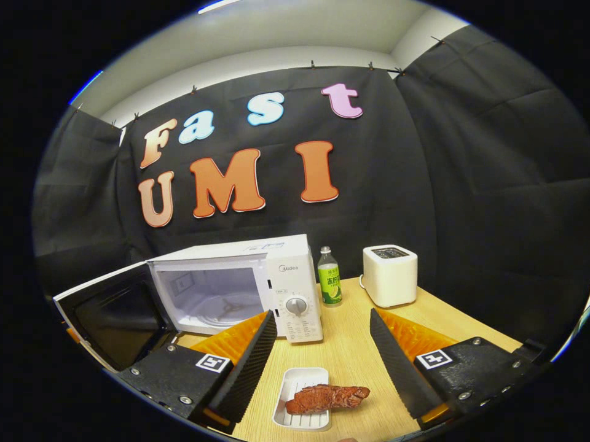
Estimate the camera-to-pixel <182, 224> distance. About 90.9 cm
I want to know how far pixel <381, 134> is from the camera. About 82.8 cm
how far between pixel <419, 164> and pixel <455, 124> About 31.9 cm
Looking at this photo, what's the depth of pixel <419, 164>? About 81.0 cm
